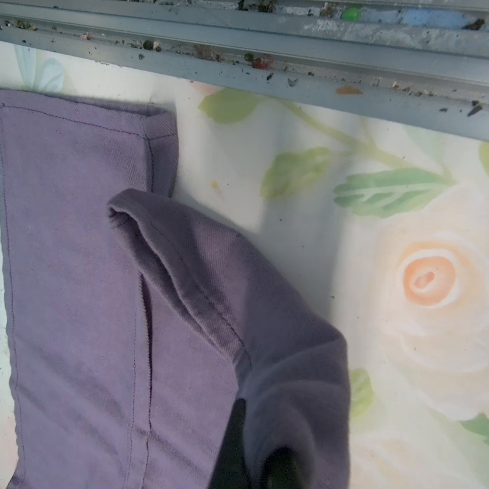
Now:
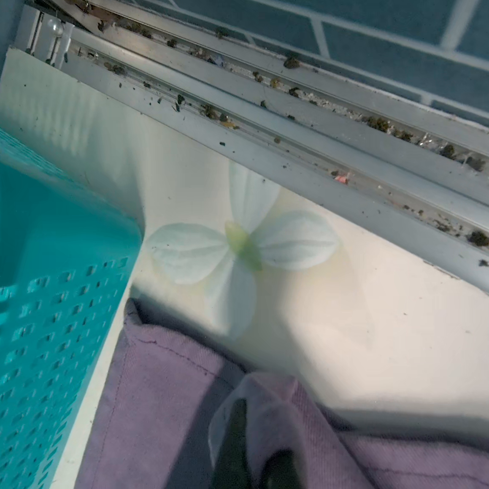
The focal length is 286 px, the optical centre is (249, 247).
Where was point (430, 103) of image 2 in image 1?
out of view
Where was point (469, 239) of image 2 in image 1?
[144, 45]
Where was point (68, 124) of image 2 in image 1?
out of view
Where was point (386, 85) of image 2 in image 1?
out of view
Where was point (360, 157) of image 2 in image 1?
[94, 18]
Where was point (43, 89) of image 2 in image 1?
out of view
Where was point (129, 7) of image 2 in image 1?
out of view
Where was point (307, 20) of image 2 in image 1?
out of view
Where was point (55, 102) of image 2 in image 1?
out of view
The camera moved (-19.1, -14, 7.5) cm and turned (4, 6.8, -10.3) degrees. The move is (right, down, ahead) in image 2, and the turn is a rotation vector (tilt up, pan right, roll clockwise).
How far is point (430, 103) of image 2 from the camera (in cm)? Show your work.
Same point in image 1: out of view, so can't triangulate
Estimated depth ≈ 16.7 cm
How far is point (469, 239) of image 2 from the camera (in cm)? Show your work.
Same point in image 1: (144, 45)
Lens distortion: small, but non-square pixels can throw off triangulation
Estimated depth ≈ 14.4 cm
